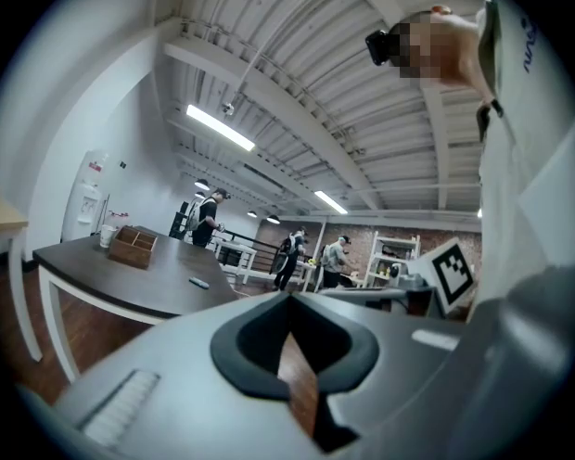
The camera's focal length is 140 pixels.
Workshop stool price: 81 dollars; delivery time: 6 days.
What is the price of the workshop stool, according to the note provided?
The workshop stool is priced at 81 dollars.
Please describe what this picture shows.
A wide-angle view over a gripper shows a workshop-like room with a dark-topped table holding a wooden box, several people standing at work in the background, and a person close by at the right whose face is pixelated.
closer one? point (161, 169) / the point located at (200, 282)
the point located at (200, 282)
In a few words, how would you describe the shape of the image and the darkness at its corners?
Fisheye distortion with dark, vignetted corners.
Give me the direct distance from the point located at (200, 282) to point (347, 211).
about 3.62 m
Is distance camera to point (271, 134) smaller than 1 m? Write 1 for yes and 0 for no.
0
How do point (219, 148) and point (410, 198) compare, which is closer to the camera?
point (410, 198)
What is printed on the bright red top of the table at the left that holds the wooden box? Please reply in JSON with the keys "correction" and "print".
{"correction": "The tabletop is dark brown, not bright red.", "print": null}
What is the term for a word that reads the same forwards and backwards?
Such a word is called a palindrome.
